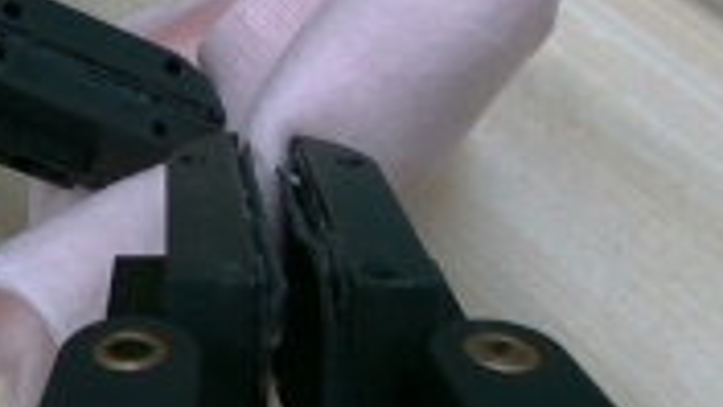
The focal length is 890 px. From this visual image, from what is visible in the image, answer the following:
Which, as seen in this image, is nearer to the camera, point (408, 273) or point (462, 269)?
point (408, 273)

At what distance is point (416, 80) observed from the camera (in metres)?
0.101

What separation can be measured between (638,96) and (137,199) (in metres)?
0.103

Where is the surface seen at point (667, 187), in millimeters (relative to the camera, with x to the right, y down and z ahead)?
(52, -3, 170)

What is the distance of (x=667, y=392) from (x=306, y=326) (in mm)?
94

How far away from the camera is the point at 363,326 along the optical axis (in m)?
0.074

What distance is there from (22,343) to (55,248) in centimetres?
1.3

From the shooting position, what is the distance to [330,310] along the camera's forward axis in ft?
0.253

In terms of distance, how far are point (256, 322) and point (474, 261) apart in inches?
3.68

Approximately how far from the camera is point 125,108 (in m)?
0.132

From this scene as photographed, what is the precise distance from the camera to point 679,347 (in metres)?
0.161

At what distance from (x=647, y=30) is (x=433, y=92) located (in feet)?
0.295

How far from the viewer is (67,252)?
0.097 metres

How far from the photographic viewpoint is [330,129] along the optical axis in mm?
101

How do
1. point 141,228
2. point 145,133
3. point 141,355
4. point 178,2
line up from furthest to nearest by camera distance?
1. point 178,2
2. point 145,133
3. point 141,228
4. point 141,355

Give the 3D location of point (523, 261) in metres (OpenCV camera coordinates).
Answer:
(0.027, 0.010, 0.165)

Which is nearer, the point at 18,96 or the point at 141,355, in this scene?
the point at 141,355

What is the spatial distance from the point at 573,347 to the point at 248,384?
95mm

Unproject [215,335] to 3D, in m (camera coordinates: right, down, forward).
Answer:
(-0.012, 0.011, 0.074)

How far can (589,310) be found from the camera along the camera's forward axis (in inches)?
6.39

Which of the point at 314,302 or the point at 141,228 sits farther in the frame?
the point at 141,228

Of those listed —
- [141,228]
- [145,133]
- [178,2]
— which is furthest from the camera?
[178,2]

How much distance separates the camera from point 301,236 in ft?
0.278
